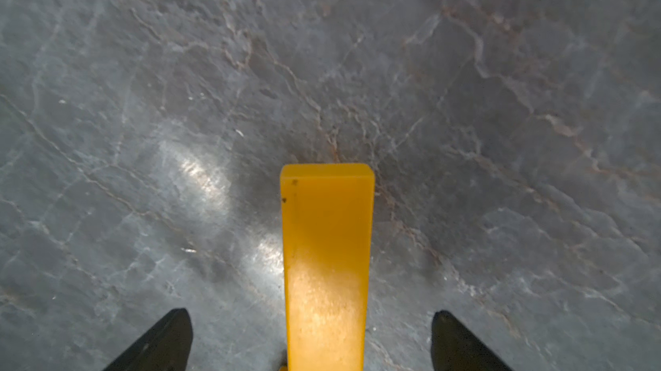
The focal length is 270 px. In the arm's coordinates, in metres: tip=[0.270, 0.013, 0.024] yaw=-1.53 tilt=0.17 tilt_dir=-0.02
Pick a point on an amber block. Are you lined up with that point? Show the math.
Amber block: pixel (325, 274)
Going straight down, the gripper lands at: (307, 323)
Gap right in the image: about 0.006 m
Gap up in the image: about 0.020 m
Image right, in the arm's axes = (cos(yaw), sin(yaw)) = (cos(-1.53), sin(-1.53)) = (0.041, -0.999)
Image up, in the arm's axes = (-sin(yaw), cos(yaw)) = (0.999, 0.041)
Move = gap right * image right + gap up * image up = 0.006 * (0.041, -0.999) + 0.020 * (0.999, 0.041) = (0.020, -0.005) m
Target = tip + move = (0.270, 0.013) + (0.020, -0.005) = (0.290, 0.008) m
Distance to move = sqrt(0.020^2 + (-0.005)^2) = 0.021 m
Lined up (within 0.02 m)? 0.021 >= 0.02, so no
